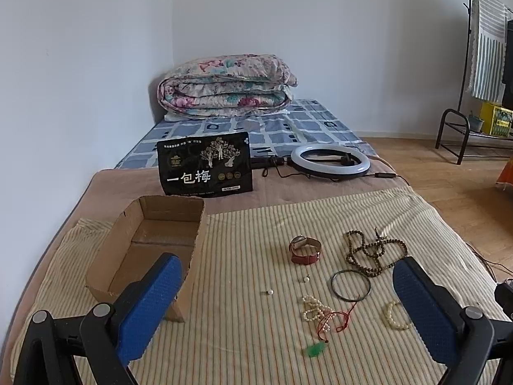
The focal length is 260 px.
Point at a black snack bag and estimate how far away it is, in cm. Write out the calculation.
Pixel: (206, 167)
Edges: (202, 136), (207, 196)
Span in pixels = sqrt((207 - 202)**2 + (196 - 136)**2) = 60 px
Real span ~ 15.2 cm
Distance = focal length * real span / span in pixels = 260 * 15.2 / 60 = 65.9 cm
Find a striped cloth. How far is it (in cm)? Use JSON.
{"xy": [236, 357], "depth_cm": 28.6}
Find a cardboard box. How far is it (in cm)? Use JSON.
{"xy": [156, 224], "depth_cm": 50.7}
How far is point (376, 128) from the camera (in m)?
2.038
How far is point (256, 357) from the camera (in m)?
0.288
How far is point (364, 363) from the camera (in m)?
0.276
